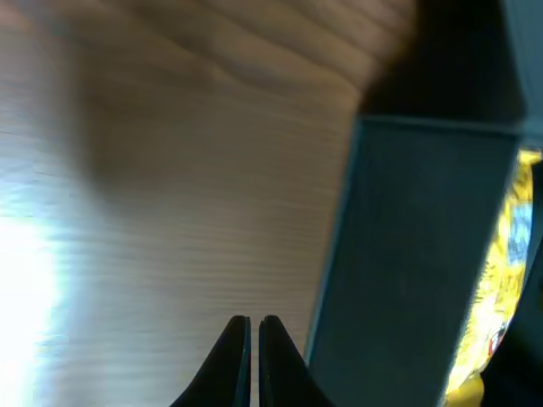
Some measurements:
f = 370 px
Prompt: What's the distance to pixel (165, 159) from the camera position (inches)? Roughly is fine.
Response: around 6 inches

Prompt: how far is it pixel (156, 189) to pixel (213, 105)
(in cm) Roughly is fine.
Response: around 4 centimeters

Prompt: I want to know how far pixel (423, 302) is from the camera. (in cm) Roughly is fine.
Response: around 15 centimeters

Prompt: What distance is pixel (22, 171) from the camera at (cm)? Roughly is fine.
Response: around 13 centimeters

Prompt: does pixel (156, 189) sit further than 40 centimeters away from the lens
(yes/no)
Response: no

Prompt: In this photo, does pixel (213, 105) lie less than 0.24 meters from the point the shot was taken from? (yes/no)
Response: yes

